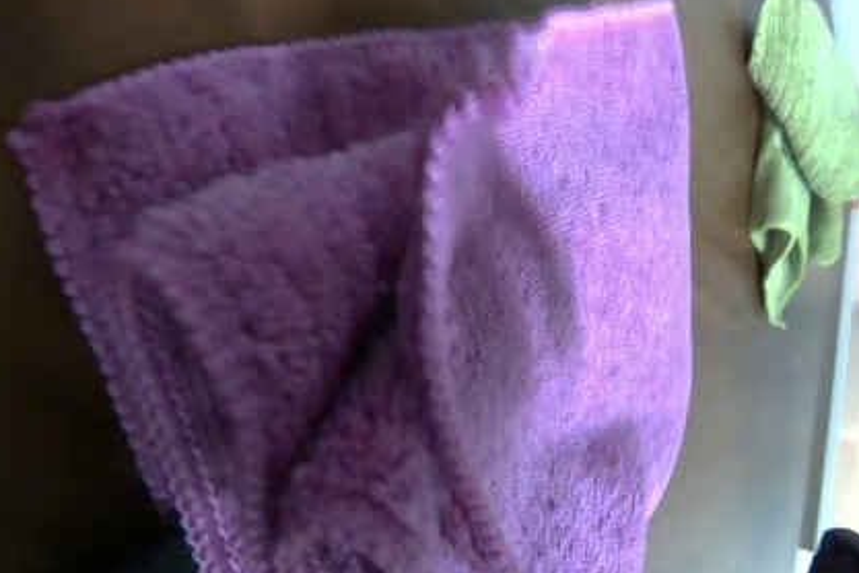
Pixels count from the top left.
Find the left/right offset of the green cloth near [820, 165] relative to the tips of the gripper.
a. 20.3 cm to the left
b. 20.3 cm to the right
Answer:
b
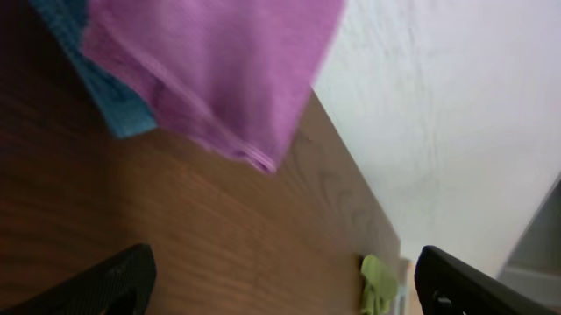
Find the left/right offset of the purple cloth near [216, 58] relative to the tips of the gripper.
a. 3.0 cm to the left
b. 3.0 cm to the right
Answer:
a
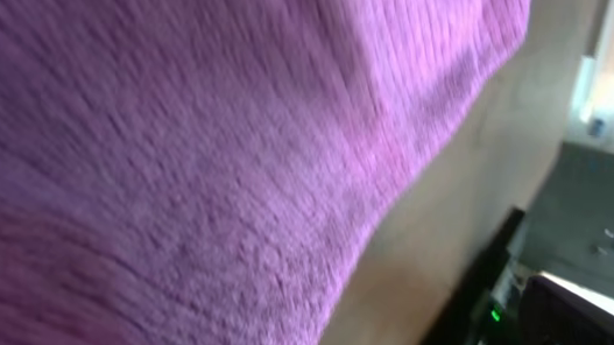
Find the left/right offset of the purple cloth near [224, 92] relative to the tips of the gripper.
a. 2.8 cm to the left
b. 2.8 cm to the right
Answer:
a
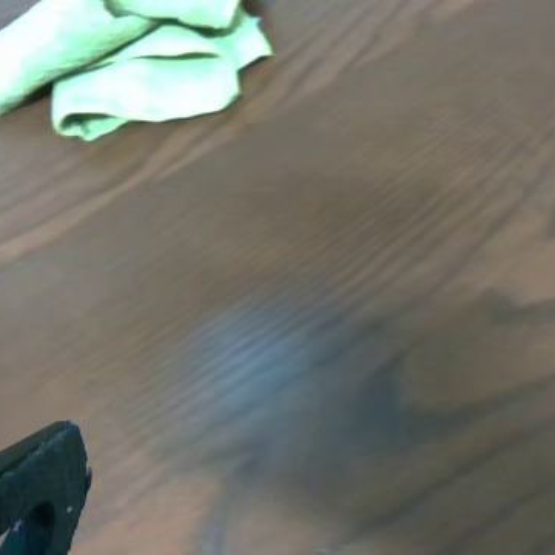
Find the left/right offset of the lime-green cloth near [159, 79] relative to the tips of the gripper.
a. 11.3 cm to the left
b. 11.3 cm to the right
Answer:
a
